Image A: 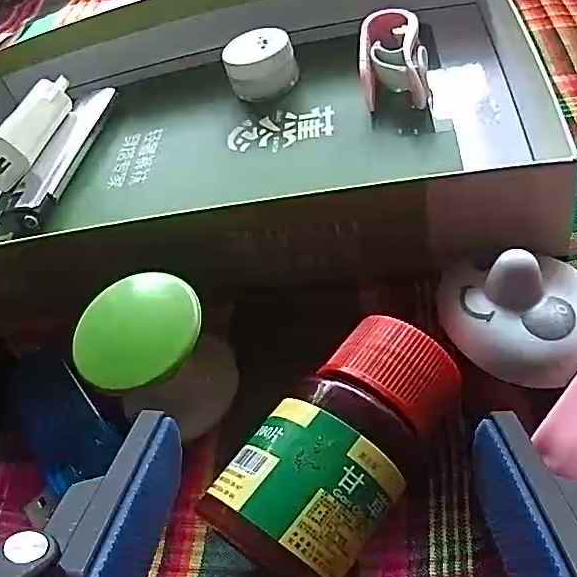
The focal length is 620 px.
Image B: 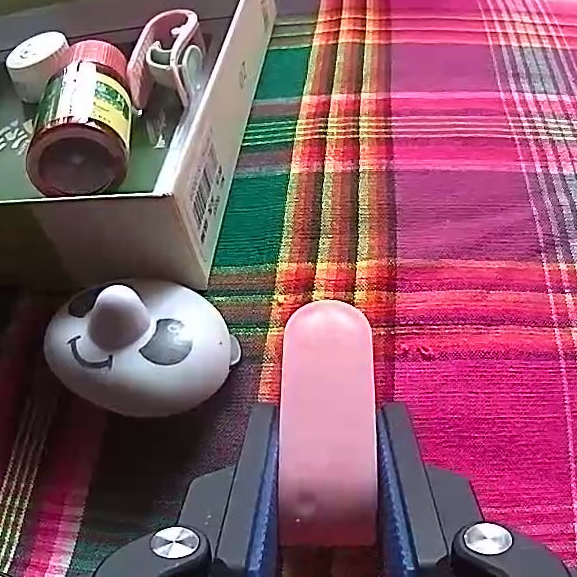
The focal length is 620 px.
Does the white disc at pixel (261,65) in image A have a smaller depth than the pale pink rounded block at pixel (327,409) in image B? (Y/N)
N
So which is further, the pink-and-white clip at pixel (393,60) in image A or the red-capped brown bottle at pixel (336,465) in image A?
the pink-and-white clip
